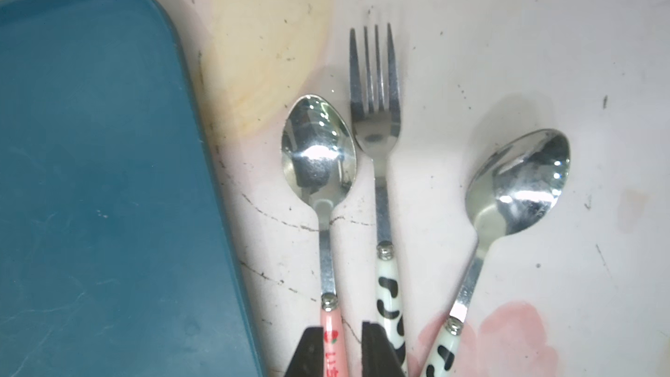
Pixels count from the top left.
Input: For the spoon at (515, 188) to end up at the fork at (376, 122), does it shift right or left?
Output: left
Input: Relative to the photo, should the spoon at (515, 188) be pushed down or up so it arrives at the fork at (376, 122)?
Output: up
